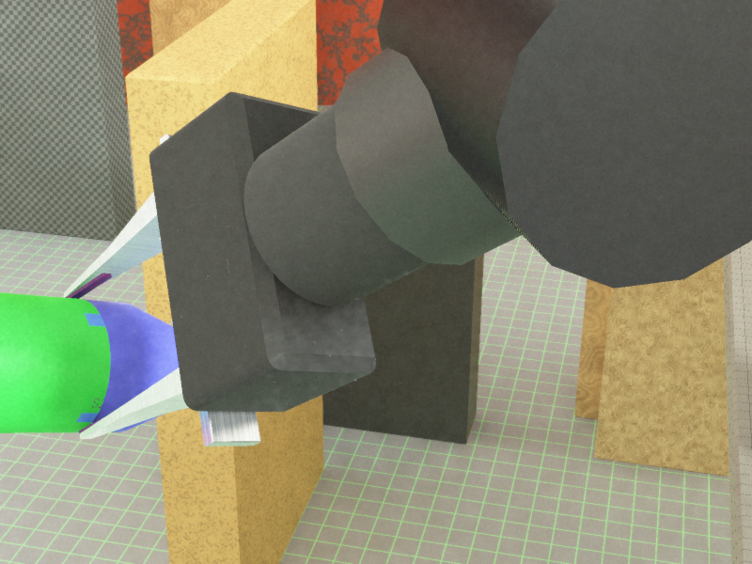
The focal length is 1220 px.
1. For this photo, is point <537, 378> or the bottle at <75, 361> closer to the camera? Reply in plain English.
The bottle at <75, 361> sits closer.
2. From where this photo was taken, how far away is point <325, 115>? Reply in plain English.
0.40 m.
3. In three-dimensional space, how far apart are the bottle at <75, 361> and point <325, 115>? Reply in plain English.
Close to 0.18 m.
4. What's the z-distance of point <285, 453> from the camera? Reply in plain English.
The camera is 1.80 m from point <285, 453>.
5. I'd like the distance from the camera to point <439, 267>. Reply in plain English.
It's 1.98 m away.
